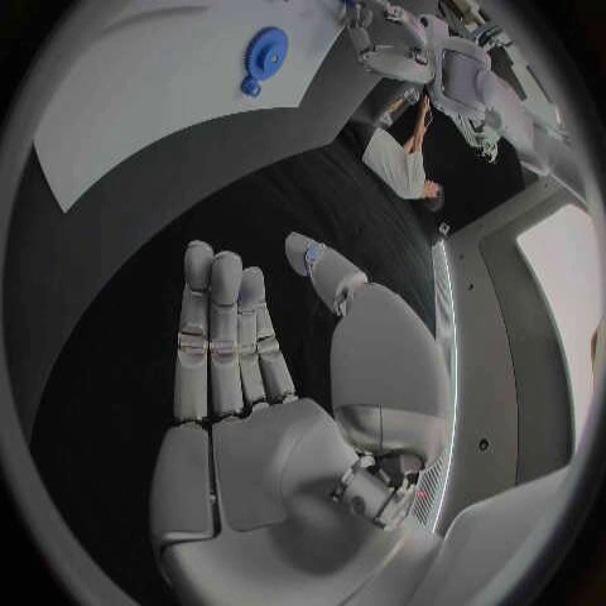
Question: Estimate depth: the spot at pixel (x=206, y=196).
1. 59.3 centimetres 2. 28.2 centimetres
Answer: 2

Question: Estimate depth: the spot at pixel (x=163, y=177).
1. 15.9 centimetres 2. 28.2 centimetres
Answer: 1

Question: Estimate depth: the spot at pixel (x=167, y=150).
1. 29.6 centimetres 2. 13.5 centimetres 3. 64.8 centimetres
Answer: 2

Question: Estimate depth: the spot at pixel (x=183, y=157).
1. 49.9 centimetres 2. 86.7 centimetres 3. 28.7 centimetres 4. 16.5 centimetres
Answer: 4

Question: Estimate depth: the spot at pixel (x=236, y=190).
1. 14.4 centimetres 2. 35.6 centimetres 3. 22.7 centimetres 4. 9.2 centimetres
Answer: 2

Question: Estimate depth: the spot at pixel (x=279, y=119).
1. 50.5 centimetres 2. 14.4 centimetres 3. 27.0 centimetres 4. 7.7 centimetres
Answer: 3

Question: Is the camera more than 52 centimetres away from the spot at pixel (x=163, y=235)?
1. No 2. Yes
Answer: 1

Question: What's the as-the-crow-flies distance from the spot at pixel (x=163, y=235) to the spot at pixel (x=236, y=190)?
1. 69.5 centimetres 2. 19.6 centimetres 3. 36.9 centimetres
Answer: 2

